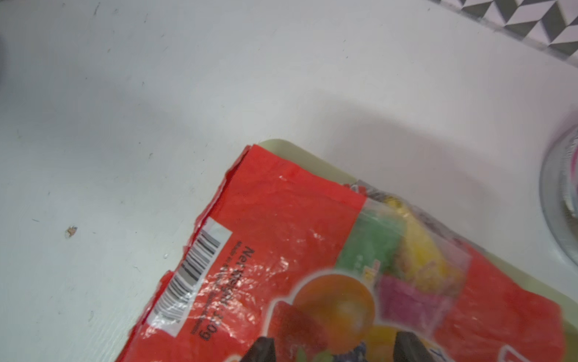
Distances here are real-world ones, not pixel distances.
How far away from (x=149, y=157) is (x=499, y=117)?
34.8 cm

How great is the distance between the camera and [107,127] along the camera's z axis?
0.905ft

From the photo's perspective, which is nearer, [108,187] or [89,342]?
[89,342]

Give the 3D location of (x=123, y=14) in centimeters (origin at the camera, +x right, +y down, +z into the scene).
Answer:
(-18.2, -17.2, 31.6)

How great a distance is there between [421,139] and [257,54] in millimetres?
191

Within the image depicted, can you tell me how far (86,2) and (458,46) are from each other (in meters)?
0.418

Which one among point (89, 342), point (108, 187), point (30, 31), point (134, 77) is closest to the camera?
point (89, 342)

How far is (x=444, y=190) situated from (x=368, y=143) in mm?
83

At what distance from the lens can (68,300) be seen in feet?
0.763

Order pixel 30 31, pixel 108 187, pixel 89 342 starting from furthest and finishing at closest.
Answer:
pixel 30 31 > pixel 108 187 > pixel 89 342

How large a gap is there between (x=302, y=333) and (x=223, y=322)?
35 mm

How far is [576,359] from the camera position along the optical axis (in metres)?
0.164

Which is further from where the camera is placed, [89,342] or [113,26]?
[113,26]

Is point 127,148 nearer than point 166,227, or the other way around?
point 166,227

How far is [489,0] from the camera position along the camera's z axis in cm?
23.3

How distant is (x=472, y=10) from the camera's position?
0.821 ft

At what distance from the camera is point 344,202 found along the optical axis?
117mm

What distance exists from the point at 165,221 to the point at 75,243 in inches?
3.30

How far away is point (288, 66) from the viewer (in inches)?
10.74

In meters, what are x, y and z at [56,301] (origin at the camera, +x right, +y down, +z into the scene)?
(-0.201, 0.099, 0.234)

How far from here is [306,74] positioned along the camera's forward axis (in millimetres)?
267

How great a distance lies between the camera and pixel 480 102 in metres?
0.236

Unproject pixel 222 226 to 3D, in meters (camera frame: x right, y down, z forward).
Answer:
(-0.032, 0.022, 0.126)
